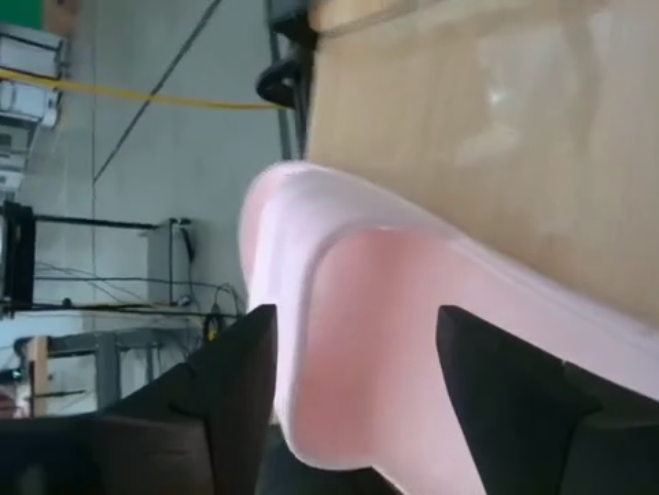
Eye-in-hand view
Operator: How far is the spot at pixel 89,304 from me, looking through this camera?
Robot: 2.48 m or so.
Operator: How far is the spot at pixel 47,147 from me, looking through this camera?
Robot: 5.62 m or so.
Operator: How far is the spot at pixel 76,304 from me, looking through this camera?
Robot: 2.41 m or so.
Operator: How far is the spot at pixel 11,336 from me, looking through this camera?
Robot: 2.48 m or so.
